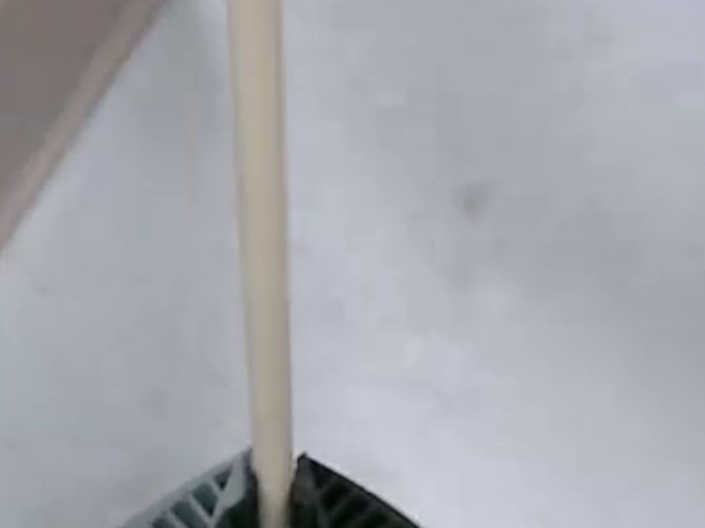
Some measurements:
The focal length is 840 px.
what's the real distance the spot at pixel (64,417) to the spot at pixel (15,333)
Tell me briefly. My estimate is 3.1 cm.
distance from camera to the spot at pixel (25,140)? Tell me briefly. Depth: 23.8 cm.
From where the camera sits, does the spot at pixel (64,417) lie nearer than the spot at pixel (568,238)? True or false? False
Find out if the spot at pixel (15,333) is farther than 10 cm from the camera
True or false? True
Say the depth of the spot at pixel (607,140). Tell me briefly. Roughly 21.2 cm from the viewpoint.
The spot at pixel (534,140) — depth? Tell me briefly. Maybe 21.6 cm.
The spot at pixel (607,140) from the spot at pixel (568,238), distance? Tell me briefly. They're about 2.5 cm apart.
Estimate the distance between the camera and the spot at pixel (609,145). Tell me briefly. About 21.2 cm.
